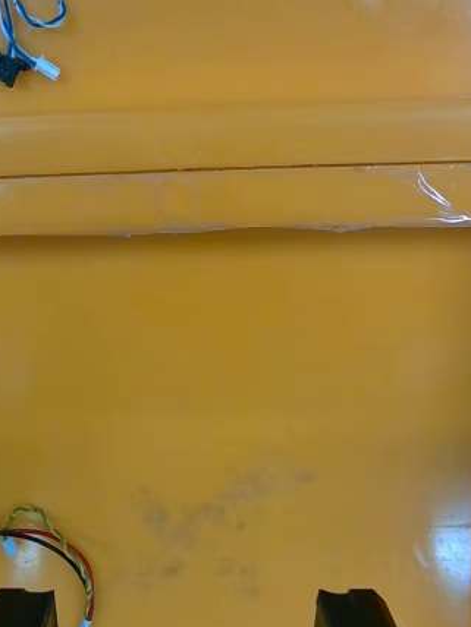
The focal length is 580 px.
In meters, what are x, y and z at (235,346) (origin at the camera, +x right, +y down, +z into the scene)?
(0.000, 0.013, 0.231)

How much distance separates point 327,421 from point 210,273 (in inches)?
3.09

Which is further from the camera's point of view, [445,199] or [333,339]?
[333,339]

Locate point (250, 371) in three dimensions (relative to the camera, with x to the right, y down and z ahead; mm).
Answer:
(6, 23, 234)

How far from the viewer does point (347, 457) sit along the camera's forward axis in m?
0.25

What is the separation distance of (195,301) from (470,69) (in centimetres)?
12.6

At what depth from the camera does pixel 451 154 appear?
152mm

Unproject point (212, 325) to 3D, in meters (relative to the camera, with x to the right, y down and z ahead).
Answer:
(-0.010, 0.005, 0.228)

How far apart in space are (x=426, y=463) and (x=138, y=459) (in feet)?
0.40

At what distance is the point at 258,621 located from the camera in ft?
0.88

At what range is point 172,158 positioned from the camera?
0.15 m

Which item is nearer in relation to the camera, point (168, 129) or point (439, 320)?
point (168, 129)

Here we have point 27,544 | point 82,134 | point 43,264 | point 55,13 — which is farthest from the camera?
point 27,544

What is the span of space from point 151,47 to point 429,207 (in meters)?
0.11

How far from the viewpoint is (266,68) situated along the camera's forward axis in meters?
0.20

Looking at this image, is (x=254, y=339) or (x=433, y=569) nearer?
(x=254, y=339)

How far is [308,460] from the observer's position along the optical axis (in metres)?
0.25

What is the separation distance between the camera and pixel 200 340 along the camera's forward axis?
230 millimetres

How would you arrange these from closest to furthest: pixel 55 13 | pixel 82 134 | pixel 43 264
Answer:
pixel 82 134, pixel 55 13, pixel 43 264

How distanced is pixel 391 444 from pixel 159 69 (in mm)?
172

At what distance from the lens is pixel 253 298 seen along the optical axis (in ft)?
0.74

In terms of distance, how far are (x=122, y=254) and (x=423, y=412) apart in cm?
13.7

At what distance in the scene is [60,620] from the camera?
0.866 ft
